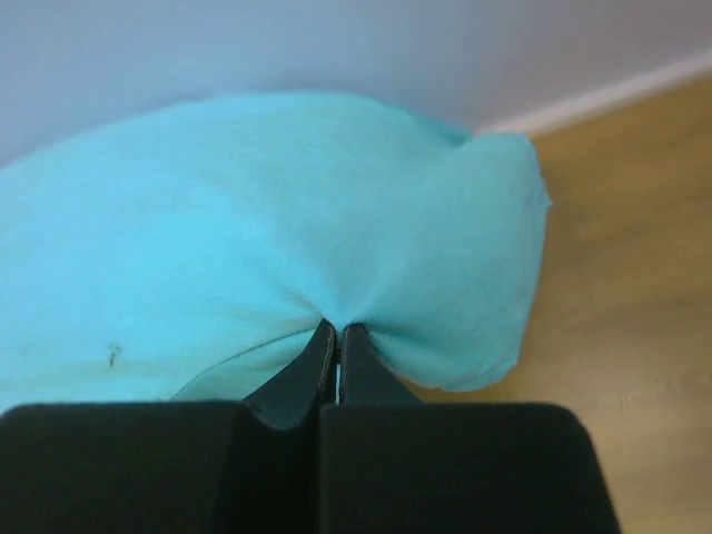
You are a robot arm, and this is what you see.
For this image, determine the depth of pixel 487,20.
0.395 m
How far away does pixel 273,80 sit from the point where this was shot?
0.423 m
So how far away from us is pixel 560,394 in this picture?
0.402 m
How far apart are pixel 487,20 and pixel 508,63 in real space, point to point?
0.062 m
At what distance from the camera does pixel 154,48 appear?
0.376 m
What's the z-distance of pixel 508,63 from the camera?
0.443 m
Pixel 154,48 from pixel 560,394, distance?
0.479 m
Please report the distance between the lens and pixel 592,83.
0.481 m
